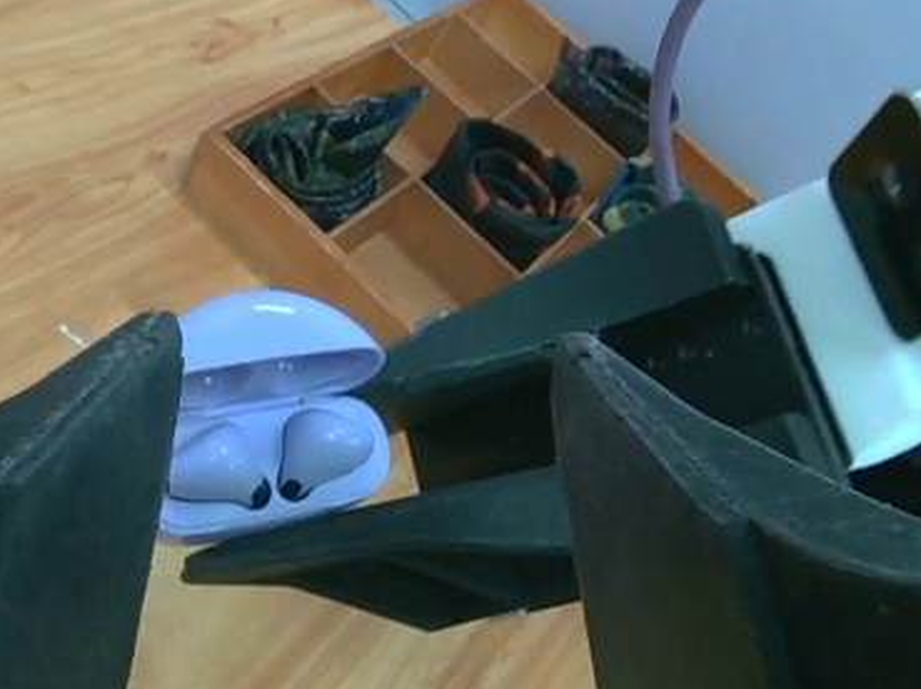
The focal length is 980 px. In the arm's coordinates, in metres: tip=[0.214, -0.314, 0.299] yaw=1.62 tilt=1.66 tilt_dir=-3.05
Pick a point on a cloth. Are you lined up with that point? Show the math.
Cloth: at (517, 193)
Going straight down, the gripper lands at: (271, 471)
Offset right in the image ≈ 0.191 m
Offset up in the image ≈ 0.341 m
Image right, in the arm's axes = (cos(yaw), sin(yaw)) = (cos(1.62), sin(1.62)) = (-0.049, 0.999)
Image up, in the arm's axes = (-sin(yaw), cos(yaw)) = (-0.999, -0.049)
Move = offset right · image right + offset up · image up = 0.191 · (-0.049, 0.999) + 0.341 · (-0.999, -0.049) = (-0.350, 0.174) m
New position = tip + move = (0.214, -0.314) + (-0.350, 0.174) = (-0.136, -0.140) m
Length of the move = √((-0.350)² + 0.174²) = 0.391 m
Lined up (within 0.02 m)? 0.391 ≥ 0.02, so no
